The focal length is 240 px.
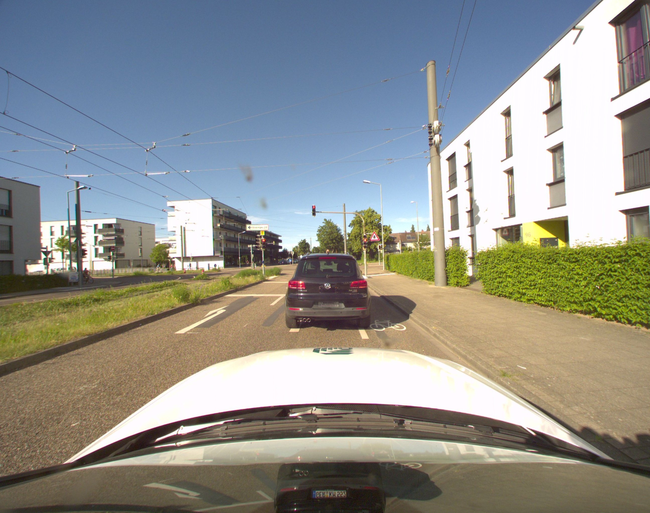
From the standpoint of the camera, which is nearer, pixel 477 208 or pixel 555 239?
pixel 555 239

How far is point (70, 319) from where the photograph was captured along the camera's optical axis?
21.0ft

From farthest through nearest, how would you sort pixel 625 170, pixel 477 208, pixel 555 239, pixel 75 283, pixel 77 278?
pixel 75 283, pixel 77 278, pixel 477 208, pixel 555 239, pixel 625 170

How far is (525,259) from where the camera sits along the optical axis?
649 cm

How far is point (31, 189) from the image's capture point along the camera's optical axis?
21566 millimetres

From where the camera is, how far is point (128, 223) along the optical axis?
62664 mm

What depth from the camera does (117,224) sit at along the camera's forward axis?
60.5 metres

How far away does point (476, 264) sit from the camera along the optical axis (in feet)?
28.7

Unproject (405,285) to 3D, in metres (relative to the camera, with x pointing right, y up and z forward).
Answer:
(3.60, -1.44, 11.60)

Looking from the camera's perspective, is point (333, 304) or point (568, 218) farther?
point (568, 218)

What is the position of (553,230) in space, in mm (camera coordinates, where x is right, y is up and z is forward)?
(9522, 1045, 10358)

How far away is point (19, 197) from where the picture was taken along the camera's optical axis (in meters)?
20.7

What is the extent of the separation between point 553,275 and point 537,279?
474mm

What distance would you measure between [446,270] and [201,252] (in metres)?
58.0

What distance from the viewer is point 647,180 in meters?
6.79

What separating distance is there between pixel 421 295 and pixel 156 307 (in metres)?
8.27

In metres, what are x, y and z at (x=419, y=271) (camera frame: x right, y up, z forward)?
(5.24, -0.96, 14.22)

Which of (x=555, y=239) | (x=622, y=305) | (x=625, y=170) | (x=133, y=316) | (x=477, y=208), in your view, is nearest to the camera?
(x=622, y=305)

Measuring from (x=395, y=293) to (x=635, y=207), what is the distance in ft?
23.7

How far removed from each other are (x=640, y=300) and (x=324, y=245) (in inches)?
2626

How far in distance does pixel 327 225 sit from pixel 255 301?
5902 cm

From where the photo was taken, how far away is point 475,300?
7251 millimetres

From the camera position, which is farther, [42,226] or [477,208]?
[42,226]
